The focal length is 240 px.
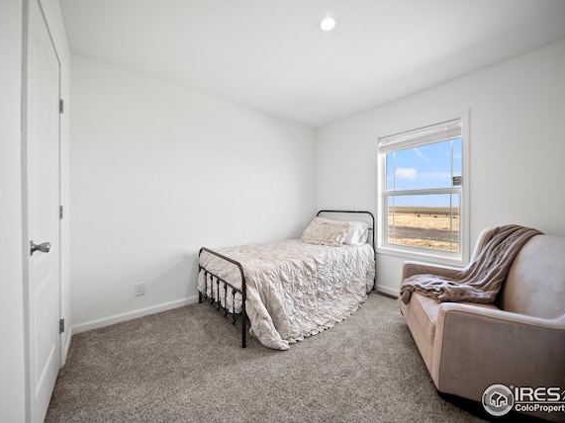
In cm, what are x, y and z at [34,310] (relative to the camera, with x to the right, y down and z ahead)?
(-112, 45, 109)

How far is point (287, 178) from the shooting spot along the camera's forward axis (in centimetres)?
370

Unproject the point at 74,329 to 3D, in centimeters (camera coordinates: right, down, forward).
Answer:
(-181, 104, 211)

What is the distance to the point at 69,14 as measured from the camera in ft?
5.68

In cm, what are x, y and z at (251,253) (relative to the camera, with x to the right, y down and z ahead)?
(-33, 47, 264)

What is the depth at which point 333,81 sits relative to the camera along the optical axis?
2550 mm

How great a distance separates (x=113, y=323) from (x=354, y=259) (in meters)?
2.59

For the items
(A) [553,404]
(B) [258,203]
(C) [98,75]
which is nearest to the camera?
(A) [553,404]

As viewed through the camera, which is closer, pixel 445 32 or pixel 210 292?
pixel 445 32

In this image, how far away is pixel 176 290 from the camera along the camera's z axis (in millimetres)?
2649

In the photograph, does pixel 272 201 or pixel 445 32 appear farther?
pixel 272 201

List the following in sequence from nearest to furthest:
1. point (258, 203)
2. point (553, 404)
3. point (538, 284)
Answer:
point (553, 404) < point (538, 284) < point (258, 203)

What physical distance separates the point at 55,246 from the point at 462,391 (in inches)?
103

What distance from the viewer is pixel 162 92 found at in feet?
8.42

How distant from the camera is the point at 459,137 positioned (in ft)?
8.16

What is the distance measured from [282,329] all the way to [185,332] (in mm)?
883

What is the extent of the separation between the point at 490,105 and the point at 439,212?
116cm

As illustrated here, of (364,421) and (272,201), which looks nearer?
(364,421)

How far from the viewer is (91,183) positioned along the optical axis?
2203 mm

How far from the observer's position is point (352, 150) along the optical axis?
3.48 m

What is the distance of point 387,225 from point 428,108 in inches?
58.6

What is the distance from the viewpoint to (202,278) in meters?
2.64

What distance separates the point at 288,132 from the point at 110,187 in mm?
2450
